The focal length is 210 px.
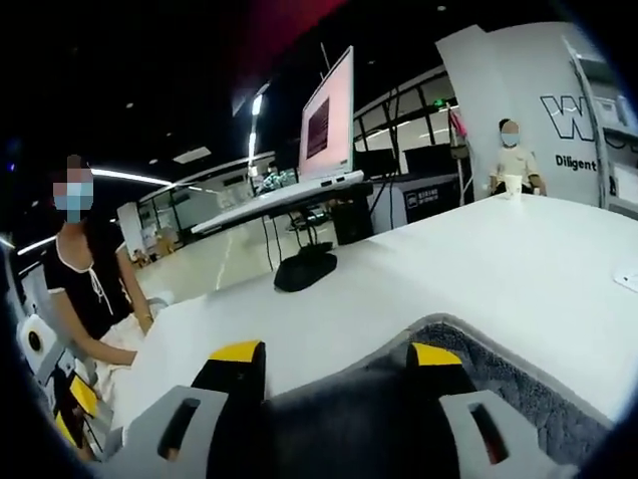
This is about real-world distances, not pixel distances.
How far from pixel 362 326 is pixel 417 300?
0.064 metres

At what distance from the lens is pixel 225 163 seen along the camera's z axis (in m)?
5.527

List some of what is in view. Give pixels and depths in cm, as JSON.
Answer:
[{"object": "laptop", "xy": [328, 113], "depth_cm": 36.9}]

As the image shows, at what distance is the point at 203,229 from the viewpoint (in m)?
0.249

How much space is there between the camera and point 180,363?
6.39 inches

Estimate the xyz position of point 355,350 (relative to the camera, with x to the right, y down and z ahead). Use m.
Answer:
(0.029, 0.089, 0.152)

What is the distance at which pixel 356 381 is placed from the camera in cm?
11.5

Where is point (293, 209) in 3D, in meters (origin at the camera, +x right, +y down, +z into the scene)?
(-0.037, -0.044, 0.305)

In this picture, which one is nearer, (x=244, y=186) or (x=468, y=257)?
(x=468, y=257)

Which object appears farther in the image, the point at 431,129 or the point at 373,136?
the point at 373,136

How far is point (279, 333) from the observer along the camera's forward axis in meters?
0.195

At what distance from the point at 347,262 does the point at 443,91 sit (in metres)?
3.672

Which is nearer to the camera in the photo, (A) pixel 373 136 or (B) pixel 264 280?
(B) pixel 264 280

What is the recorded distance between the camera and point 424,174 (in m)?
2.192

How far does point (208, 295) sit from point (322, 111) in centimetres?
42.5

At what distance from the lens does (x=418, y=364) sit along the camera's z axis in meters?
0.074

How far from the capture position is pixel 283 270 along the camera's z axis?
11.84 inches

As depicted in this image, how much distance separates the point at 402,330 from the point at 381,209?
82.68 inches
